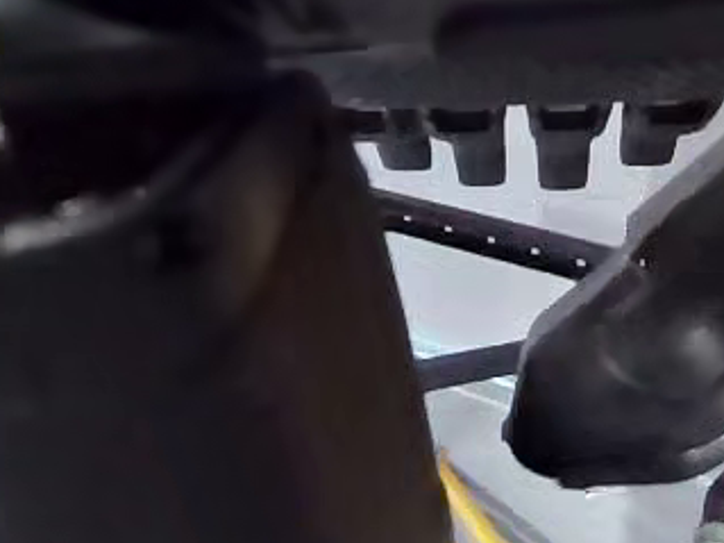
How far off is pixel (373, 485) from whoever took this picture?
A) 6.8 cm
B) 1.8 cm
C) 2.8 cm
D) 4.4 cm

A

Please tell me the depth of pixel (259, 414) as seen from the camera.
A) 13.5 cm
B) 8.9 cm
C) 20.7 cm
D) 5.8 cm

D

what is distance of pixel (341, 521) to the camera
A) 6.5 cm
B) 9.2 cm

A

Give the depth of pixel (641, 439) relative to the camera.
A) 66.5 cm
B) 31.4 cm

B

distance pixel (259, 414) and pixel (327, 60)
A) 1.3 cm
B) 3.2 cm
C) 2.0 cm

B

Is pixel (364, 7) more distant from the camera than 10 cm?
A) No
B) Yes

A

